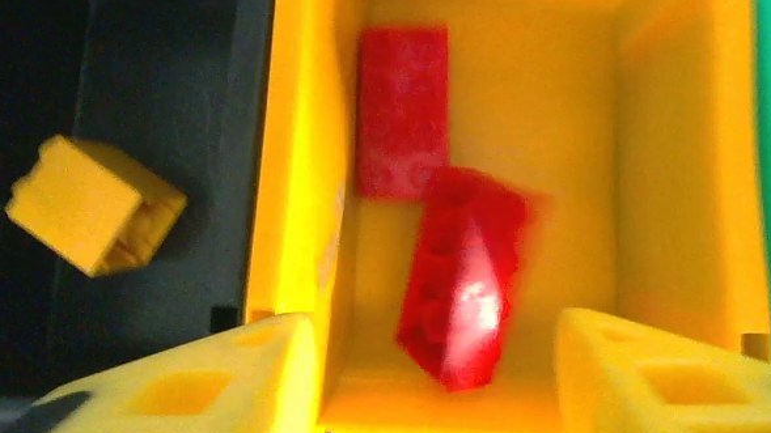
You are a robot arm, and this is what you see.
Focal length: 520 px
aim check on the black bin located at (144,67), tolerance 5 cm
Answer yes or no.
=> No
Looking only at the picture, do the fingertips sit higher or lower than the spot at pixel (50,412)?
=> Higher
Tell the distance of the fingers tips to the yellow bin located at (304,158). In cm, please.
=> 6.2 cm
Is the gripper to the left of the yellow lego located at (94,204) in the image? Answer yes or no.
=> No
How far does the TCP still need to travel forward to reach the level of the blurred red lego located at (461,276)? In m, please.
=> 0.049 m
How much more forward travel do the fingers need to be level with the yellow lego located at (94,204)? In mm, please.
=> 78 mm
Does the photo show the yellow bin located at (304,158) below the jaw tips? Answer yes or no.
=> No
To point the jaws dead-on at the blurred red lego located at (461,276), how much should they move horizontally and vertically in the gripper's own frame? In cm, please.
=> Right 0.9 cm and down 2.6 cm
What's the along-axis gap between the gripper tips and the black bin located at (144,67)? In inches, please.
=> 5.4 in
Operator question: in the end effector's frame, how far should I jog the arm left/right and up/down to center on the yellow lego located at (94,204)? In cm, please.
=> Left 11.5 cm and down 2.1 cm
